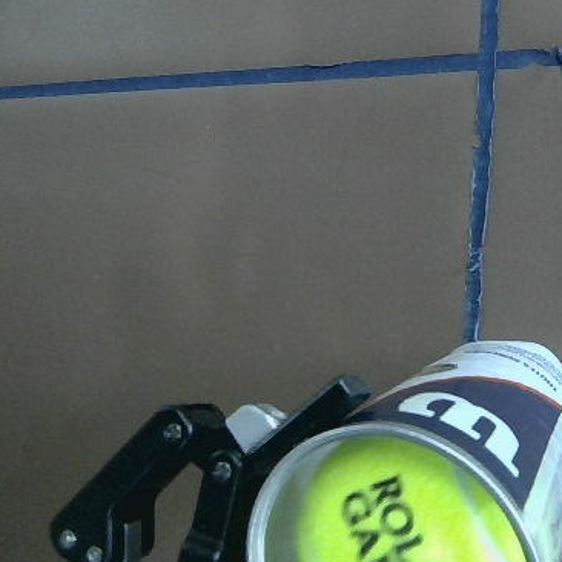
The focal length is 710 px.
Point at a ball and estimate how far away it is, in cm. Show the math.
Pixel: (393, 519)
Opposite edges: (300, 514), (502, 514)
Size in pixels = 502 - 300 = 202 px
Physical size ≈ 4.4 cm
Depth = focal length · physical size / size in pixels = 710 · 4.4 / 202 = 15.5 cm
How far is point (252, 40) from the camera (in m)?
0.454
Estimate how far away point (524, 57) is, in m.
0.376
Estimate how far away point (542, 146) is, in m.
0.368
